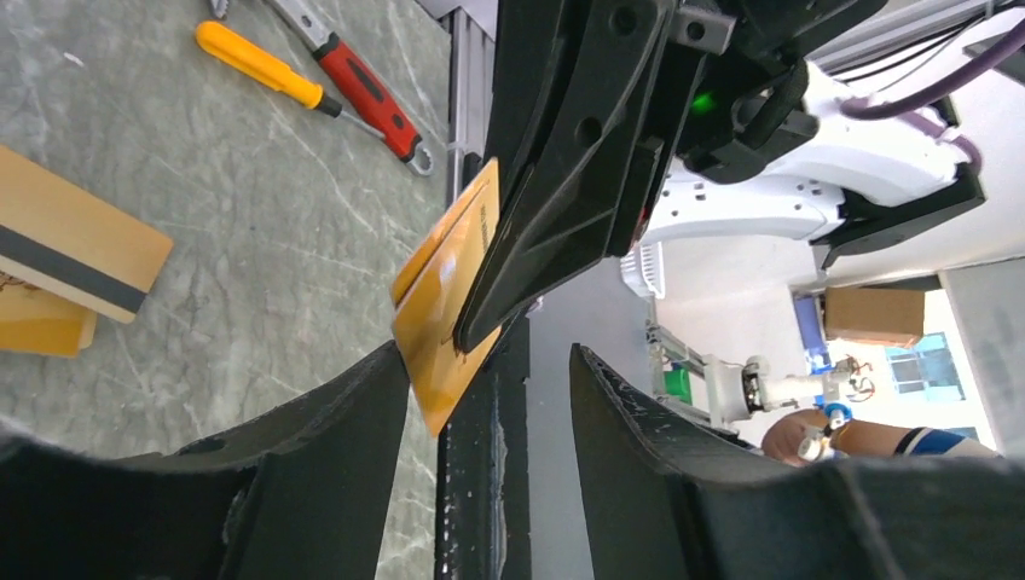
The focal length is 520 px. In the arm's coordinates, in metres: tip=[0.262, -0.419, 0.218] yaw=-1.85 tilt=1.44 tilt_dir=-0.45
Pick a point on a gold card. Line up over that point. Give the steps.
Gold card: pixel (442, 367)
Where the gripper would land: (170, 434)
Offset right in the picture ≈ 0.010 m
Offset up in the picture ≈ 0.005 m
Picture right, in the arm's axes = (cos(yaw), sin(yaw)) = (cos(-1.85), sin(-1.85)) = (-0.276, -0.961)
Picture up, in the arm's axes = (-sin(yaw), cos(yaw)) = (0.961, -0.276)
Move = offset right * picture right + offset up * picture up = 0.010 * (-0.276, -0.961) + 0.005 * (0.961, -0.276) = (0.002, -0.011) m
New position = tip + move = (0.262, -0.419) + (0.002, -0.011) = (0.264, -0.430) m
Length of the move = sqrt(0.002^2 + (-0.011)^2) = 0.011 m
Lined up before the move (within 0.02 m)? 0.011 < 0.02, so yes
